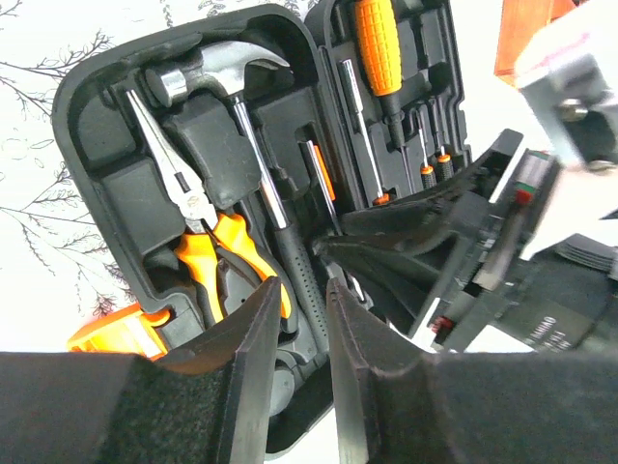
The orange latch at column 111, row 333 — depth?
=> 17.4 cm
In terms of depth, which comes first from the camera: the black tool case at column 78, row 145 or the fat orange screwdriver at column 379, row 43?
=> the black tool case
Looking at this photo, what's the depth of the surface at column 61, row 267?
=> 17.3 cm
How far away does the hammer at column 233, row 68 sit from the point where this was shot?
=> 18.1 cm
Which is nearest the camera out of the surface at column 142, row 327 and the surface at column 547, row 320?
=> the surface at column 547, row 320
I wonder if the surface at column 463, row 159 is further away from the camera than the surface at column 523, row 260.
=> yes
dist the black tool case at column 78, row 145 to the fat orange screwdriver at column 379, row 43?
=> 18.5 cm
